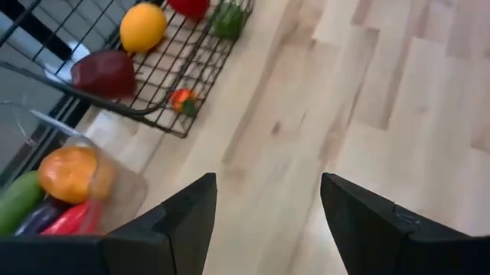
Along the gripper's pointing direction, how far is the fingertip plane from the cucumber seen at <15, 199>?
0.145 metres

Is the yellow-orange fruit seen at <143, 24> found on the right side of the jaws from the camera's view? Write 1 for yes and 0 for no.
0

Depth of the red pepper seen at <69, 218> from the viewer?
0.260 metres

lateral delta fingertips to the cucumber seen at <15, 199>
Left 0.277 metres

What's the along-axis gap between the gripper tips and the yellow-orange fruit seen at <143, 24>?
0.293 metres

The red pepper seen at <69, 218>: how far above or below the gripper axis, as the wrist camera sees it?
Down 0.111 metres

